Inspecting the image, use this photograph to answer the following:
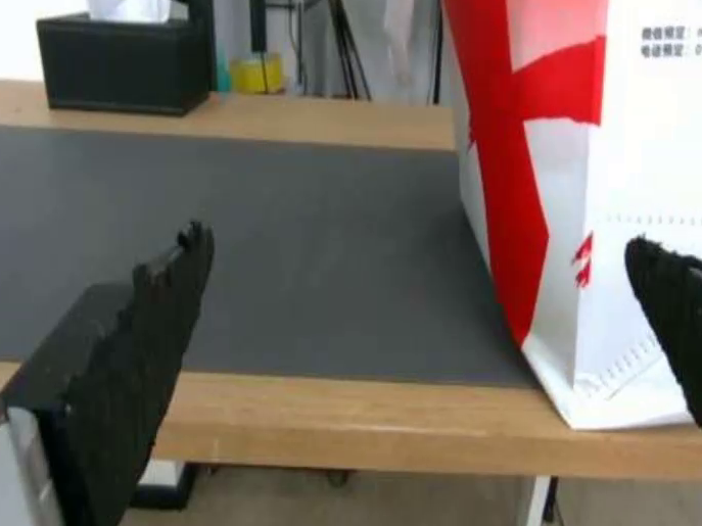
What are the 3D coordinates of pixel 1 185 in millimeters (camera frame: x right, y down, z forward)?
(-346, -58, 507)

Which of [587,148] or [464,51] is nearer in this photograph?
[587,148]

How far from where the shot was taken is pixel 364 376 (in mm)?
305

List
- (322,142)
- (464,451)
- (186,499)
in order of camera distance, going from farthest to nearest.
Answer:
(186,499) > (322,142) > (464,451)

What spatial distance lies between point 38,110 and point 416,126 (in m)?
0.54

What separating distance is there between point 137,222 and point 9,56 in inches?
23.97

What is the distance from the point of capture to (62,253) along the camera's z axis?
0.41 m

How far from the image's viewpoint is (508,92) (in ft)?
0.86

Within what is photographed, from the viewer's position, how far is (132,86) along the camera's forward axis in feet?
2.34

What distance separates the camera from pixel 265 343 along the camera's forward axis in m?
0.33

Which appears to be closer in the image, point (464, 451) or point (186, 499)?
point (464, 451)

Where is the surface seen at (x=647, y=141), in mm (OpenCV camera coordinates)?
(137, -42, 221)

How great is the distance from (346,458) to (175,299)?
191mm

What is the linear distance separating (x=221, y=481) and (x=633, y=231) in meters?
1.31

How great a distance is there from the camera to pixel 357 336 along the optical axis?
0.33 m

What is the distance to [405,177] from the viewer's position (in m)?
0.58

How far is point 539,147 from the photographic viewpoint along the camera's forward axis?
0.814 ft

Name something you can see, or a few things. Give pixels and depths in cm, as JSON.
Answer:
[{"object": "black tissue box", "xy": [117, 63], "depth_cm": 70.3}]
